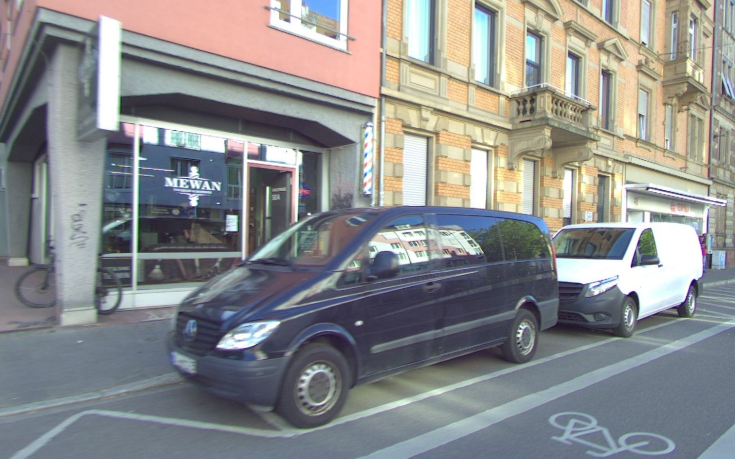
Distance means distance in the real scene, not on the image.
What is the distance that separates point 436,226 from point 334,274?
4.72ft

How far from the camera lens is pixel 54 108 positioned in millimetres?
6587

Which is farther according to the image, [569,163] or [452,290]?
[569,163]

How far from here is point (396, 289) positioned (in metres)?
4.47

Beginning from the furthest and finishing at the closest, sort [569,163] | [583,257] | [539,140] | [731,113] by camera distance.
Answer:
1. [731,113]
2. [569,163]
3. [539,140]
4. [583,257]

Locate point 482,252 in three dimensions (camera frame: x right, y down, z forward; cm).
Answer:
(133, 25, 553)

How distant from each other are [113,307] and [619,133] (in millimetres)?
17613

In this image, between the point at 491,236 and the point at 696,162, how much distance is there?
23745 millimetres

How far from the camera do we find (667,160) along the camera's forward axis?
2135cm

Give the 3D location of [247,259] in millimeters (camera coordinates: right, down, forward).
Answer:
(-1294, 315, 5160)

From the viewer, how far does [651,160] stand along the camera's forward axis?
19.6m

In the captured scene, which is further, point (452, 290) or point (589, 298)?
point (589, 298)

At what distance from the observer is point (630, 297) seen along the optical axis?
7739 mm

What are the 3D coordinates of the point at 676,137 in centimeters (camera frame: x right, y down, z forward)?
(1416, -406, 2226)

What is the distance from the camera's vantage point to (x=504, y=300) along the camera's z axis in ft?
18.6

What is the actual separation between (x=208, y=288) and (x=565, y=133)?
12553 mm

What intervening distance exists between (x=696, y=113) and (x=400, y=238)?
25333 mm

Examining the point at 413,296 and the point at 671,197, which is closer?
the point at 413,296

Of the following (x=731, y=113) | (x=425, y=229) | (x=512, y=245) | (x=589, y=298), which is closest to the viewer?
(x=425, y=229)

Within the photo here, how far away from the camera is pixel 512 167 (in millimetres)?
13698

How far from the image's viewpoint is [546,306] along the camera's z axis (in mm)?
6259

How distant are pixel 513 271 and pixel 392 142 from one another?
5546 millimetres

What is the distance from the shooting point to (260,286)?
3992mm
